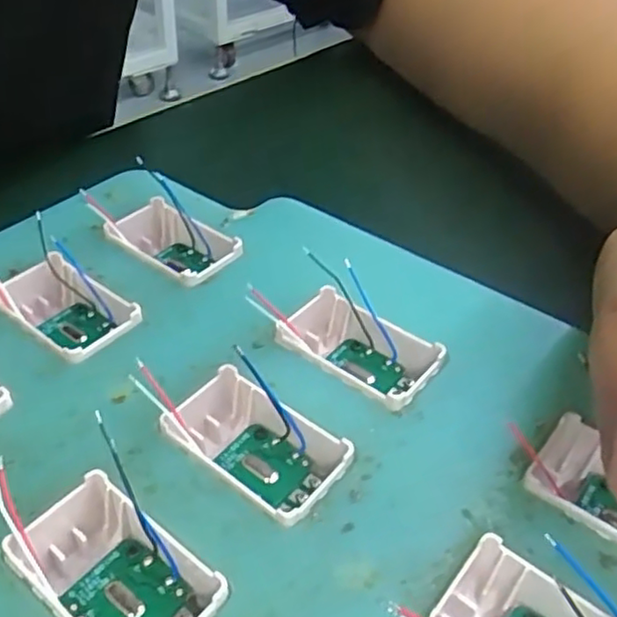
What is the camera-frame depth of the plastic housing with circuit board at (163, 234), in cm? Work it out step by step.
Edges: (104, 220), (211, 278)
Actual span across the line of sight ~ 3.0 cm
Span in pixels = sqrt((211 - 104)**2 + (278 - 220)**2) = 122 px
Focal length ~ 670 px
Distance = focal length * actual span / span in pixels = 670 * 3.0 / 122 = 16.5 cm
